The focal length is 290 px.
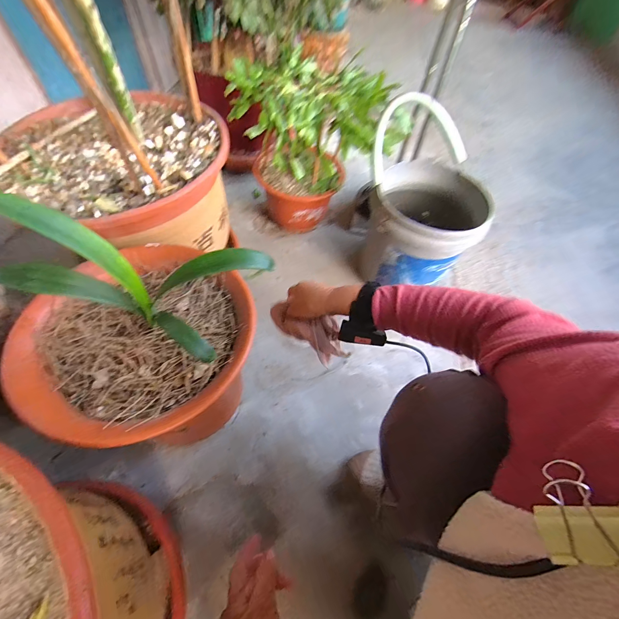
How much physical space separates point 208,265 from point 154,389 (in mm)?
165

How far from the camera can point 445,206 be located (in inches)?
29.80

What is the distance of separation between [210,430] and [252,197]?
0.768 m

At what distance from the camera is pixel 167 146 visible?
0.548 meters

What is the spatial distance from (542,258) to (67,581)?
119.0 centimetres

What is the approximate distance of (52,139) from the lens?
1.642ft

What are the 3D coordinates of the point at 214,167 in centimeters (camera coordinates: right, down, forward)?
(-16.2, -24.4, 50.2)

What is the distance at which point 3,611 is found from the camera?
0.664 ft

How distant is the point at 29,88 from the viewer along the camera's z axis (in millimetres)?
802

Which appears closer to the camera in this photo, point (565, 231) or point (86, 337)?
point (86, 337)

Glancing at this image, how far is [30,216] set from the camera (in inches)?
10.26

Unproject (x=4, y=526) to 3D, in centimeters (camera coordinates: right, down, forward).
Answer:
(-23.4, 16.6, 22.4)

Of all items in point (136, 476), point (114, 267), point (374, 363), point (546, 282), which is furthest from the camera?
point (546, 282)

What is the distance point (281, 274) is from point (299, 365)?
28.7cm

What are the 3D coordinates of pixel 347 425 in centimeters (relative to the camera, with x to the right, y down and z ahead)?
(8.1, 25.0, 62.9)

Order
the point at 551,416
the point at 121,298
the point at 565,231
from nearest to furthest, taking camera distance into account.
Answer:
the point at 551,416 < the point at 121,298 < the point at 565,231

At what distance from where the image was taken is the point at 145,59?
50.64 inches

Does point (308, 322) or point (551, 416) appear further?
point (308, 322)

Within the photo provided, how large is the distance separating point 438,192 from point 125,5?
142.7 centimetres

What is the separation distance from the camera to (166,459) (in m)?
0.566

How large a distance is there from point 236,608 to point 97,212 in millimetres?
515

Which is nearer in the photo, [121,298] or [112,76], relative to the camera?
[121,298]

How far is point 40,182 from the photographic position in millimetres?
455
